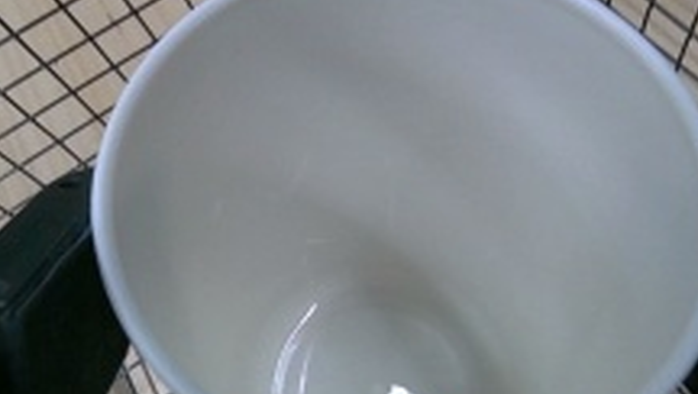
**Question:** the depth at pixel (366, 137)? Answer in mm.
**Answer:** Depth: 104 mm.

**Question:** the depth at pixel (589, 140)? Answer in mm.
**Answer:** Depth: 87 mm.

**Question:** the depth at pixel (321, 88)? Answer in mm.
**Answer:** Depth: 96 mm.

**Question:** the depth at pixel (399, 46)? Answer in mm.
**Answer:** Depth: 92 mm.

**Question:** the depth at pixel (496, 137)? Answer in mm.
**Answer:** Depth: 97 mm.

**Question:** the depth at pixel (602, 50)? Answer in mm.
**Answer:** Depth: 80 mm.

